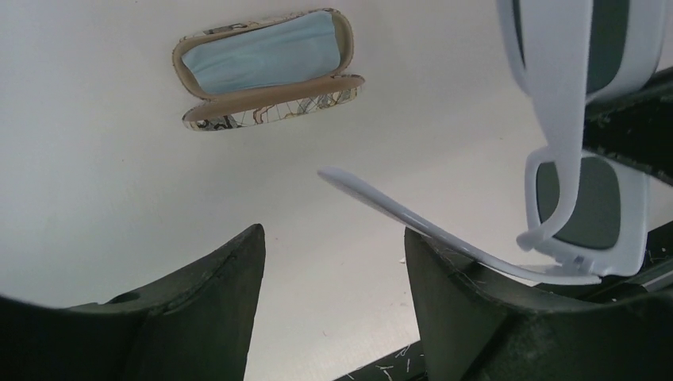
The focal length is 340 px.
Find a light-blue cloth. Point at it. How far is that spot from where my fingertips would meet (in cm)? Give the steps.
Where the fingertips would meet: pixel (334, 233), depth: about 14.9 cm
Light-blue cloth: pixel (286, 53), depth: about 30.6 cm
Forward = object depth - fingertip depth = 30.6 - 14.9 = 15.7 cm
Right of the fingertips: about -4.6 cm
Down from the fingertips: about -14.3 cm
Total distance = sqrt(forward^2 + right^2 + down^2) = sqrt(15.7^2 + (-4.6)^2 + (-14.3)^2) = 21.7 cm
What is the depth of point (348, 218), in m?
0.319
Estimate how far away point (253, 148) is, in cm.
32.4
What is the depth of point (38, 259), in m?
0.305
